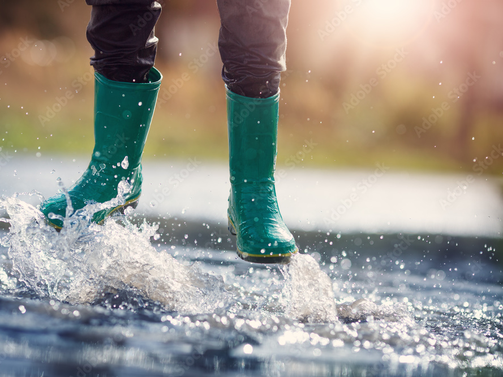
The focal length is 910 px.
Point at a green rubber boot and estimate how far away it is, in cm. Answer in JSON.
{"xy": [255, 181], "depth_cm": 135.4}
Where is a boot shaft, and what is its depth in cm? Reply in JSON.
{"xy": [123, 117], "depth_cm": 135.5}
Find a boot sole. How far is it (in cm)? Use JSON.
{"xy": [114, 210], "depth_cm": 136.2}
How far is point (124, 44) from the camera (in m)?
1.303
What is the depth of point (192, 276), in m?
1.326
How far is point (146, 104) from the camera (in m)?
1.372
